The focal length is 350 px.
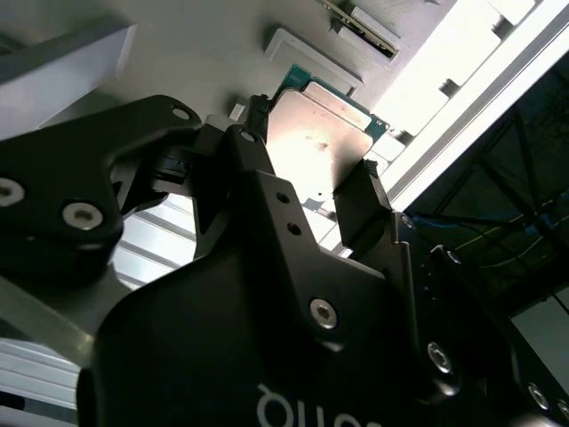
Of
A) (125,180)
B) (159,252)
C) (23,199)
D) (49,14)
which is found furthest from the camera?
(159,252)

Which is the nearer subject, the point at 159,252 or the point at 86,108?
the point at 86,108

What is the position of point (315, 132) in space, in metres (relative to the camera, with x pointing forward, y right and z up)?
(0.145, 0.013, 0.032)

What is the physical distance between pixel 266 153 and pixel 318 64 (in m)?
0.107

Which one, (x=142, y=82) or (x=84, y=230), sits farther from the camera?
(x=142, y=82)

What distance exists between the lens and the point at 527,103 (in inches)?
40.99

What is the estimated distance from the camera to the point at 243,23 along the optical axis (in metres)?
0.191

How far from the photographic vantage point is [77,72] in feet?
0.497

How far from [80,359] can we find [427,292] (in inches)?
3.15

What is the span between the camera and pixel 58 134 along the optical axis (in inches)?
2.99

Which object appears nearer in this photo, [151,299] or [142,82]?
[151,299]

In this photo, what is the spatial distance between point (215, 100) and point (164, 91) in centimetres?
3.1

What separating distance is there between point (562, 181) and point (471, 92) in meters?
1.296

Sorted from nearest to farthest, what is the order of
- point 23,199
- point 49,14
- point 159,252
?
point 23,199
point 49,14
point 159,252

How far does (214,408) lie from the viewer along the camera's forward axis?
0.053 meters

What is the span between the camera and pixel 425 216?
120.5 cm

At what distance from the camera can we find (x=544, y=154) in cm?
113.7

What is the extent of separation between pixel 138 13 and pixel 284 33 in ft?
0.263

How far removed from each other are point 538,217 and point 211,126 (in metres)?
0.995

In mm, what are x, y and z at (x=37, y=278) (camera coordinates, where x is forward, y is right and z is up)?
(60, -42, -11)

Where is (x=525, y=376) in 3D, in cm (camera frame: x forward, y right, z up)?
(8.7, 6.1, -4.1)

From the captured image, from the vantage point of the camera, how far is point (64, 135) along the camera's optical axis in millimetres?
77

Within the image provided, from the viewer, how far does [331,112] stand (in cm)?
13.9
